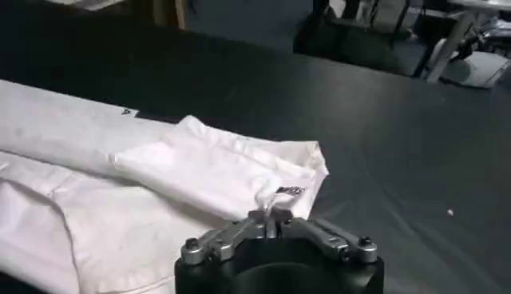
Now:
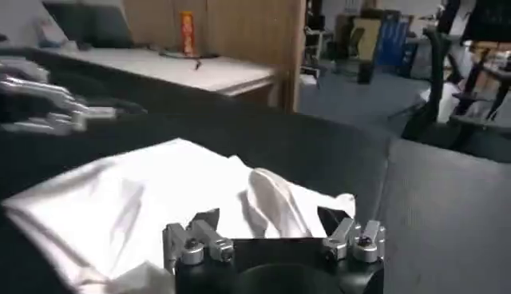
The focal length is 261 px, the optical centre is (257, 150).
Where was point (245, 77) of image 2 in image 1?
out of view
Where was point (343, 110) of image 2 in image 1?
[255, 19]
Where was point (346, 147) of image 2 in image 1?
[191, 55]
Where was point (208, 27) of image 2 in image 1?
out of view
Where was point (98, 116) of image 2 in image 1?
out of view
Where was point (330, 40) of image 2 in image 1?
out of view
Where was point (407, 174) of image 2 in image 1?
[232, 73]
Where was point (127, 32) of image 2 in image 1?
out of view
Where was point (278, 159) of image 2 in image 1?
[120, 72]
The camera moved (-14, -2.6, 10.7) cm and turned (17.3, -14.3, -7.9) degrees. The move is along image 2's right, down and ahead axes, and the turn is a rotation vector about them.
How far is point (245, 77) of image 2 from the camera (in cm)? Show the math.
Same point in image 1: out of view, so can't triangulate
Depth ≈ 100.4 cm
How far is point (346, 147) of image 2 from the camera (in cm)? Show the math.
Same point in image 1: (191, 55)
Lens distortion: small
Without the rotation = (191, 55) rotated by (-17.3, 14.3, 7.9) degrees = (267, 136)
Parallax in x = 267 - 346 = -79 px
Pixels from centre = 267 - 257 = 10 px
Depth = (focal length * move right - pixels from centre * move ahead) / parallax = (261 * (-14) - 10 * 10.7) / (-79) = (-3654 - 107) / (-79) = -3761 / (-79) = 47.6 cm
